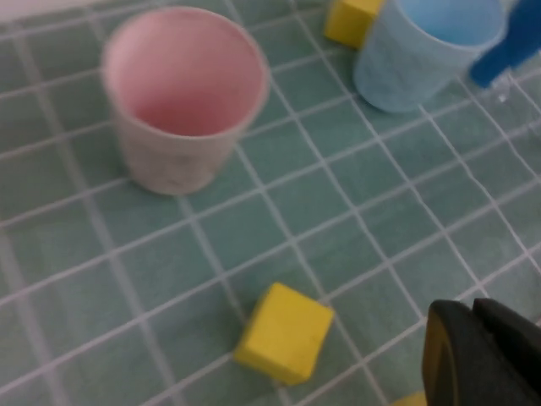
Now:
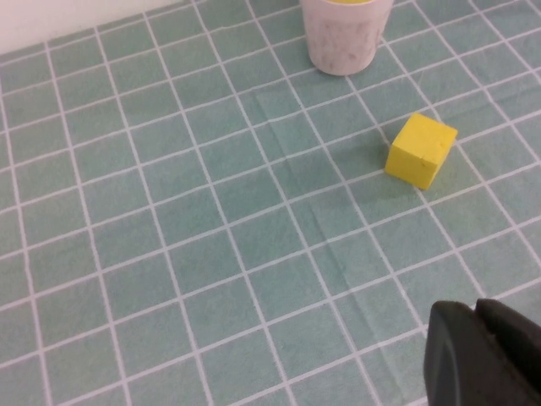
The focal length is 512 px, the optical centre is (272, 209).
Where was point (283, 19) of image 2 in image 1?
[79, 89]
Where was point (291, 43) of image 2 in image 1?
[91, 133]
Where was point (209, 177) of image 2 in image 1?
out of view
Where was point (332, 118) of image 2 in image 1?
[156, 266]
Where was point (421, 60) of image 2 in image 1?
[277, 166]
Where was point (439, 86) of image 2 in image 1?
[301, 209]
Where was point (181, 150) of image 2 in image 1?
out of view
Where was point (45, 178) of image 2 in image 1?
out of view
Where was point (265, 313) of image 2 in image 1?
out of view
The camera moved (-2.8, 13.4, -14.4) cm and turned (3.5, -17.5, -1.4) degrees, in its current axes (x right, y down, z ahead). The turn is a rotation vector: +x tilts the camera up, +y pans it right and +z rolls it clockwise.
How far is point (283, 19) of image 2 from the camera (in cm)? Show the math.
Same point in image 1: (79, 89)
Lens distortion: small
With the camera's turn undone = (79, 89) rotated by (-3.5, 17.5, 1.4) degrees = (247, 126)
Parallax in y = 126 − 19 = 107 px
Pixels from centre = 126 − 209 = -83 px
Depth = (focal length × move down − pixels from centre × move ahead) ÷ parallax = (512 × 13.4 − (-83) × (-14.4)) ÷ 107 = (6860.8 − 1195.2) ÷ 107 = 5665.6 ÷ 107 = 52.9 cm
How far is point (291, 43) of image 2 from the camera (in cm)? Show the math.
Same point in image 1: (91, 133)
Lens distortion: small
With the camera's turn undone = (91, 133) rotated by (-3.5, 17.5, 1.4) degrees = (256, 166)
Parallax in y = 166 − 43 = 123 px
Pixels from centre = 166 − 209 = -43 px
Depth = (focal length × move down − pixels from centre × move ahead) ÷ parallax = (512 × 13.4 − (-43) × (-14.4)) ÷ 123 = (6860.8 − 619.2) ÷ 123 = 6241.6 ÷ 123 = 50.7 cm
